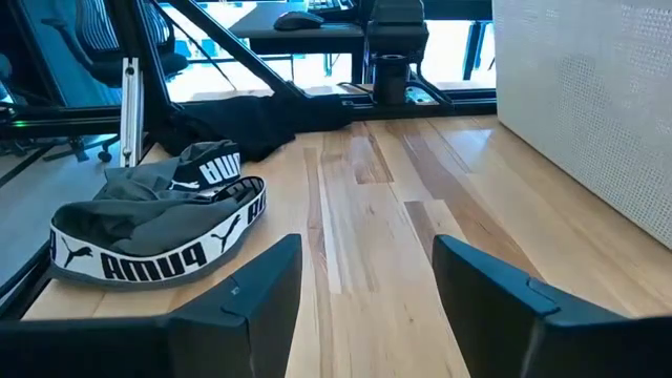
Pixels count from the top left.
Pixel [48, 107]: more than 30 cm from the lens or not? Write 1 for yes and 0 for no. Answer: 1
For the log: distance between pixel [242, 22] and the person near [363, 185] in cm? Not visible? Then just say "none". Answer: none
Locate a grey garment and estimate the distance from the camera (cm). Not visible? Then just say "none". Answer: [158, 227], 25.1 cm
